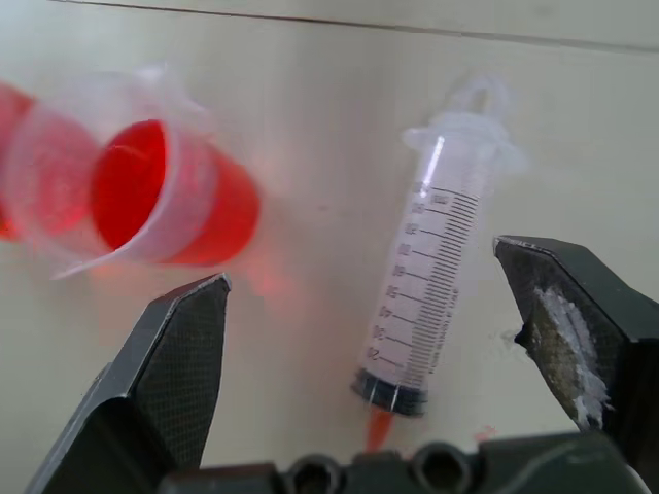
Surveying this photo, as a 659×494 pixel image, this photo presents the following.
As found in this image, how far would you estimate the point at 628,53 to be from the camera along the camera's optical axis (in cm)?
21.4

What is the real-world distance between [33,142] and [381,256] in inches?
6.63

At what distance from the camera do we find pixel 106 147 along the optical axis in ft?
0.637

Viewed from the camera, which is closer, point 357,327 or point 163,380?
point 163,380

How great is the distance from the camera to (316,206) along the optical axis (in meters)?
0.226

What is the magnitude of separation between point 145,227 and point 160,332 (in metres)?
0.100

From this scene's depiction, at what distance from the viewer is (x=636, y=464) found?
6.0cm

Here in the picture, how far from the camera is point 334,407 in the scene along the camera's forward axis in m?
0.205

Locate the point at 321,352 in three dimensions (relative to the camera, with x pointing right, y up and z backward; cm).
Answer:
(-0.1, -5.4, -21.0)

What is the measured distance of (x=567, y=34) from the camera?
8.64 inches

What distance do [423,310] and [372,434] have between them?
0.067 m

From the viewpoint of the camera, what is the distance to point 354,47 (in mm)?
240

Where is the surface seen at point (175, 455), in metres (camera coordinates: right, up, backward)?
(-0.024, -0.034, -0.066)

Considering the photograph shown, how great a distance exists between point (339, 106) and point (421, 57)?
5.4 cm

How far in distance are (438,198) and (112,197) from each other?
0.523ft

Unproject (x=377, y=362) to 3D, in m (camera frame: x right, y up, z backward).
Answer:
(0.027, -0.058, -0.202)

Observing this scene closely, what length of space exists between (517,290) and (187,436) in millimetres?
73

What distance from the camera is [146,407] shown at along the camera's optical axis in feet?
0.201

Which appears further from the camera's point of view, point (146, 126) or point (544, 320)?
point (146, 126)

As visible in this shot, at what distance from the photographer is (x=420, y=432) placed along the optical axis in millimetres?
195
